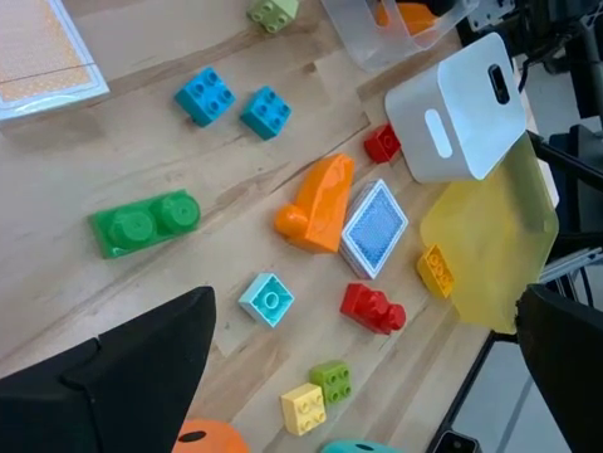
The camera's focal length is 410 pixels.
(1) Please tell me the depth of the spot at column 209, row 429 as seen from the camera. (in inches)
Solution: It's about 10.9 in away.
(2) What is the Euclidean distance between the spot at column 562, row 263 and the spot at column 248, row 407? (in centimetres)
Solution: The distance is about 58.8 cm.
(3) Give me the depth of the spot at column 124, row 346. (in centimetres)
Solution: About 7.3 cm from the camera.
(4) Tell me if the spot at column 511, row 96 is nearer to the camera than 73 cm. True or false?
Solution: True
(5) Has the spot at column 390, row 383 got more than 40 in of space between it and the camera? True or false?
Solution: False
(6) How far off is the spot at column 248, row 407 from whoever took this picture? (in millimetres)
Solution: Estimated at 338 mm.
